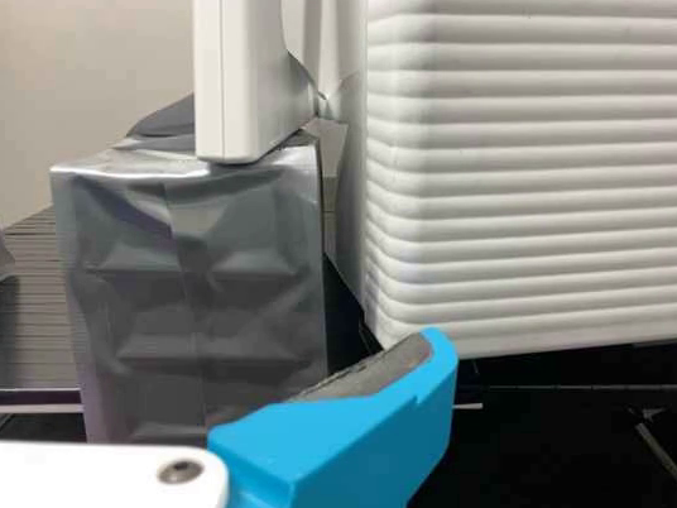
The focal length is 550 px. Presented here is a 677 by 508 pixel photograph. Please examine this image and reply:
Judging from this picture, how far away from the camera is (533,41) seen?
16.6cm

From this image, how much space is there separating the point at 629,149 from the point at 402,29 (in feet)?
0.27

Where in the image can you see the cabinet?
(548,158)

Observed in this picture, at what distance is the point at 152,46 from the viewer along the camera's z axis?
0.83 metres

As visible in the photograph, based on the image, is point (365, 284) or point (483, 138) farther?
point (365, 284)

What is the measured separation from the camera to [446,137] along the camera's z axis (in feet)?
0.57

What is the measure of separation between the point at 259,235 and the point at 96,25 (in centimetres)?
78.0

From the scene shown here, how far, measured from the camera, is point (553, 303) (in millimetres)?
198

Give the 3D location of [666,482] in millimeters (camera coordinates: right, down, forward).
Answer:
(303, 211, 499)

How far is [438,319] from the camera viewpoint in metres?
0.20

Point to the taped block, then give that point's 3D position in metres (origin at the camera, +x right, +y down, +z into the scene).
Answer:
(196,286), at (-0.052, 0.012, 0.205)

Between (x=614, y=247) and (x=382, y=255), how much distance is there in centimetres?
8.2

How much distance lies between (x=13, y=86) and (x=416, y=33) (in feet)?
2.96

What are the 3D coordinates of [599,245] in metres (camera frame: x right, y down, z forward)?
(0.092, -0.003, 0.192)

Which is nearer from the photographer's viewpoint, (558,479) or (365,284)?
(365,284)

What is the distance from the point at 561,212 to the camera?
18.7 centimetres

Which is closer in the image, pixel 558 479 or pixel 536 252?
pixel 536 252

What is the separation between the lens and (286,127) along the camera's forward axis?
0.22m

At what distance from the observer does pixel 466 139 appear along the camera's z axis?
0.17 metres
